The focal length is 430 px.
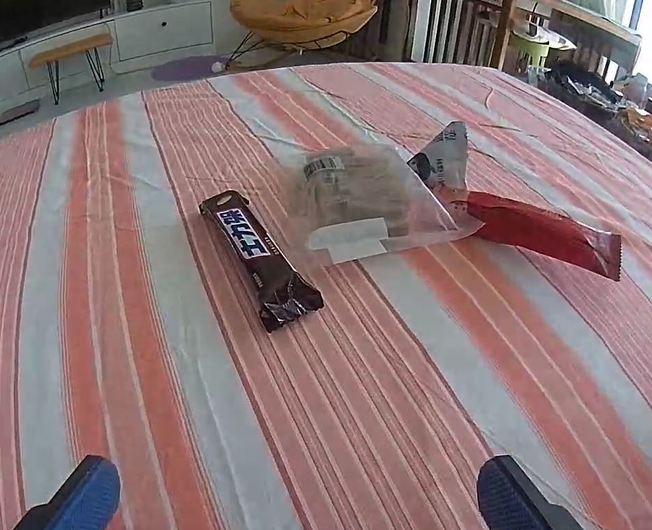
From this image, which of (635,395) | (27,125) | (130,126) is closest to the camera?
(635,395)

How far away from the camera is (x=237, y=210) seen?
244mm

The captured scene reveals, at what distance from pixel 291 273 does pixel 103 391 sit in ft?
0.34

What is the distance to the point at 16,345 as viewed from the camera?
0.18m

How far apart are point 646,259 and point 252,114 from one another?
0.38 metres

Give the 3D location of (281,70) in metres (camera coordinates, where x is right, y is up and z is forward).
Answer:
(-0.053, 0.260, 0.520)

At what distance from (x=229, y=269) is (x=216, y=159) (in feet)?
0.43

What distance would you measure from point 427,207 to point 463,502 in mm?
161

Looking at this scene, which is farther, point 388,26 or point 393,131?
point 388,26

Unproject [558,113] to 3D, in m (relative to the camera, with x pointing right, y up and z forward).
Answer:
(0.333, 0.230, 0.522)

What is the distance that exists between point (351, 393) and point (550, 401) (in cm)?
10.0

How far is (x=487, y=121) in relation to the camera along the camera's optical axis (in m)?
0.44

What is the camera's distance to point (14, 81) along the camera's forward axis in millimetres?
1832

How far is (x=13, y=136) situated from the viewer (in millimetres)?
390

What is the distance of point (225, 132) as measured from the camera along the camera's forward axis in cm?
36.2

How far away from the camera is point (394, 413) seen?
0.17 meters

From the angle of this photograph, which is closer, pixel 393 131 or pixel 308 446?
pixel 308 446

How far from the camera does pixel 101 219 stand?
10.29 inches

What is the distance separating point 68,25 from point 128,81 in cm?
63.0

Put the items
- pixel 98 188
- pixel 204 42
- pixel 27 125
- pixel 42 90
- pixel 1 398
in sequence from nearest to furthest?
pixel 1 398, pixel 98 188, pixel 27 125, pixel 42 90, pixel 204 42

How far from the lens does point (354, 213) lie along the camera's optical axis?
0.24 m

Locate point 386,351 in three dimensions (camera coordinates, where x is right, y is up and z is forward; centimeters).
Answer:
(2.8, -4.0, 19.4)
